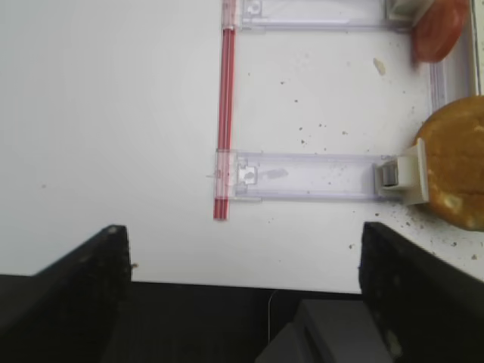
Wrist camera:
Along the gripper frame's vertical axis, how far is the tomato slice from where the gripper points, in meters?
0.06 meters up
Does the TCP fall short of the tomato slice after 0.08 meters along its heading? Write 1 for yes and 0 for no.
1
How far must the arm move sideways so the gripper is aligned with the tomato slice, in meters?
0.14 meters to the right
